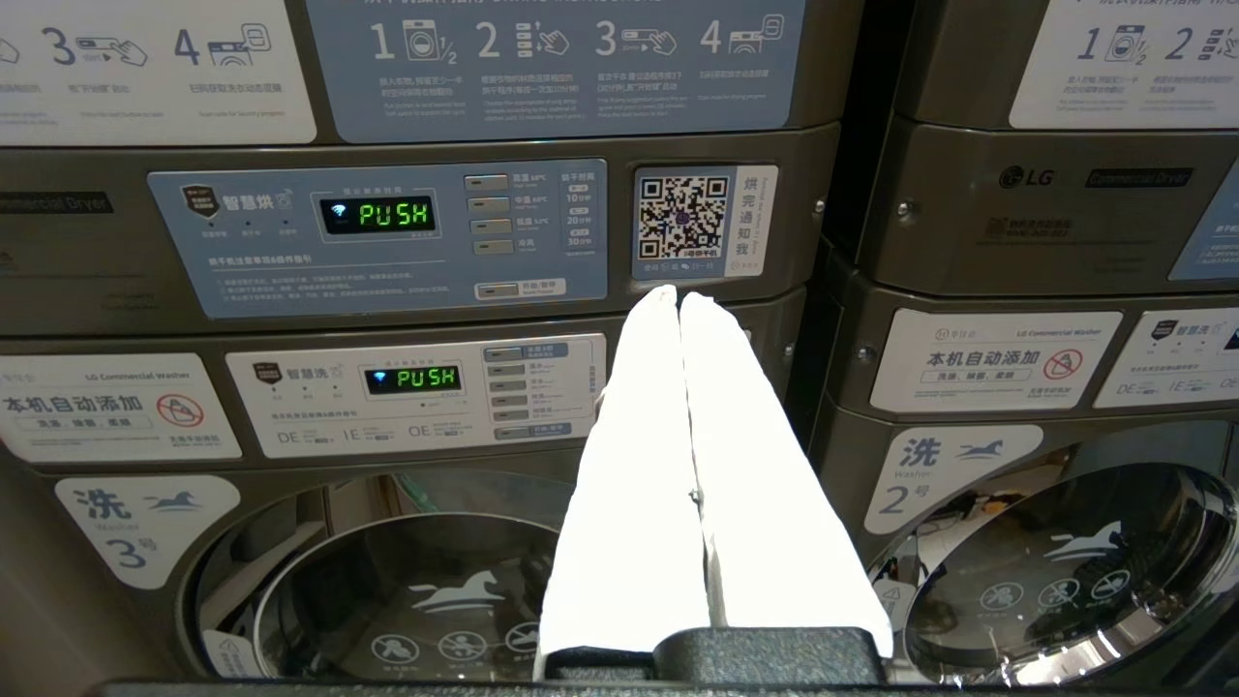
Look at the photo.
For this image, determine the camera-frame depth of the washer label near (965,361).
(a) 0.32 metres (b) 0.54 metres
b
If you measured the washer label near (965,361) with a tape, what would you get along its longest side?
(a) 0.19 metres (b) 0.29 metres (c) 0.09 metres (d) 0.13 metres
a
